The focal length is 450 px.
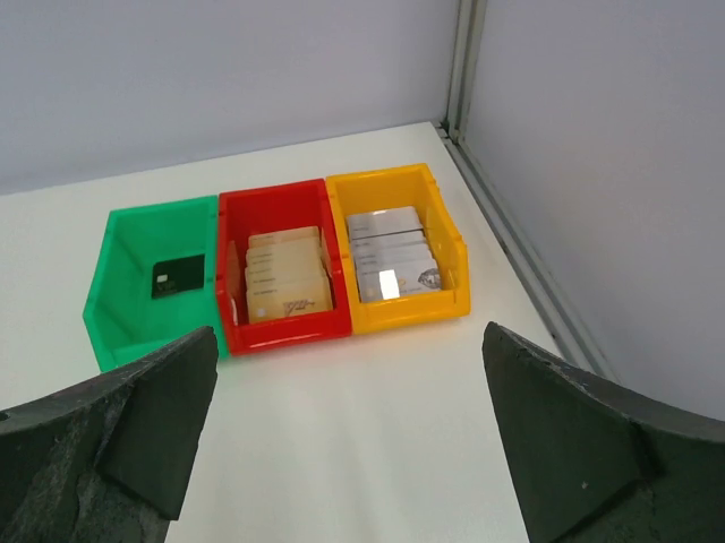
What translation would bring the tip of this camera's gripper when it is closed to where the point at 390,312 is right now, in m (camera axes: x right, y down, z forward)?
(0.031, 0.016, 0.282)

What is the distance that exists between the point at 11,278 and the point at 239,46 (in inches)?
15.96

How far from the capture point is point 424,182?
1.573 feet

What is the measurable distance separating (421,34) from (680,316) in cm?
48.1

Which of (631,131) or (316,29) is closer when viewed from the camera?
(631,131)

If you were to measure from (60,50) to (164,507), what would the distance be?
619 millimetres

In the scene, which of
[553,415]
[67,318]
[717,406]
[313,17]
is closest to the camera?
[553,415]

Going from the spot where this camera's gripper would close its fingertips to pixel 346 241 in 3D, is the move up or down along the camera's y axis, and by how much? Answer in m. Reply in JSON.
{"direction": "up", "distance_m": 0.053}

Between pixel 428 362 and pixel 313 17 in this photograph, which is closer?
pixel 428 362

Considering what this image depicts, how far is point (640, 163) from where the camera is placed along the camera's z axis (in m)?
0.38

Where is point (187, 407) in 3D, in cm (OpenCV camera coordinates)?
(-4.7, 3.6, 12.0)

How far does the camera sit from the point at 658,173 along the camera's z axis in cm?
36.1

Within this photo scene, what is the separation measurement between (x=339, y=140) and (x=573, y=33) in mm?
355

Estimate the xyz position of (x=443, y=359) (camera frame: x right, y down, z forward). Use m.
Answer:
(0.081, 0.084, 0.446)

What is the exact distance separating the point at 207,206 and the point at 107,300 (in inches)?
5.55

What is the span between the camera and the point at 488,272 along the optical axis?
51.4 centimetres

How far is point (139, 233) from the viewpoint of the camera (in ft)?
1.63

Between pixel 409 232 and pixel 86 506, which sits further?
pixel 409 232

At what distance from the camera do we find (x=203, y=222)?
502mm

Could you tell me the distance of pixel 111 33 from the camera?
0.53 m

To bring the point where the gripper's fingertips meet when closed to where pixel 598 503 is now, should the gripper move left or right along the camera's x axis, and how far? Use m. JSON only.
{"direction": "right", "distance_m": 0.047}

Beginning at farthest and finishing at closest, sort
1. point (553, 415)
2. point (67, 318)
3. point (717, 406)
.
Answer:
point (67, 318), point (717, 406), point (553, 415)

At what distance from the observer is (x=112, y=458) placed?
0.08m

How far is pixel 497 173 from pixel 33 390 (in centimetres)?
61.7

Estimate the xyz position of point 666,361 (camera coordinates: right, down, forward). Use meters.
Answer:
(0.274, 0.078, 0.395)

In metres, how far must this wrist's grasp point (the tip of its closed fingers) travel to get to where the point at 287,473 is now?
0.29

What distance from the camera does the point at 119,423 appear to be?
85mm
